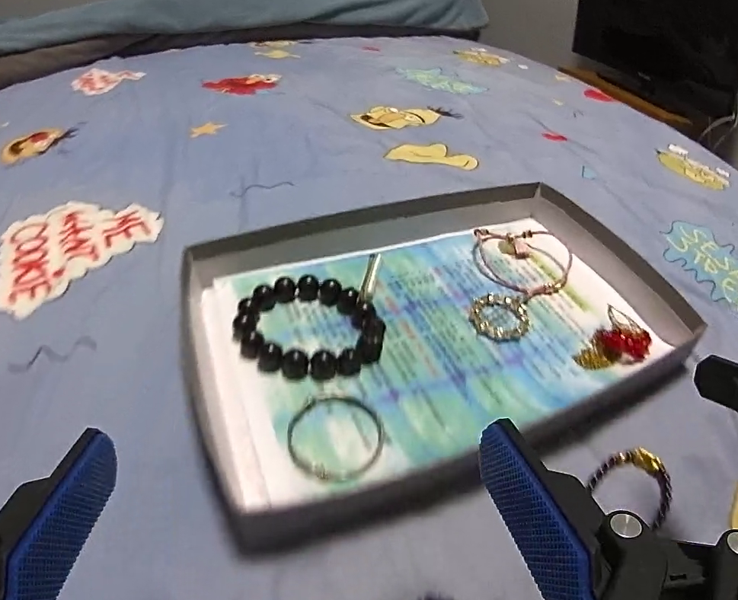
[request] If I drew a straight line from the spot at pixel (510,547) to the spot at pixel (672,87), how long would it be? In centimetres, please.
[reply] approx. 162.7 cm
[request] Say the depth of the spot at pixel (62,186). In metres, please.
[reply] approx. 0.399 m
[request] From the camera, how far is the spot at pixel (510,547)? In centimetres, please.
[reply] approx. 18.1 cm
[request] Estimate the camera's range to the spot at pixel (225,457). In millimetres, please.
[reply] approx. 190 mm
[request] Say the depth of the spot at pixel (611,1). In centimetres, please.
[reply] approx. 127.2 cm
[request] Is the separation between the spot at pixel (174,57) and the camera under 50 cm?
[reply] no
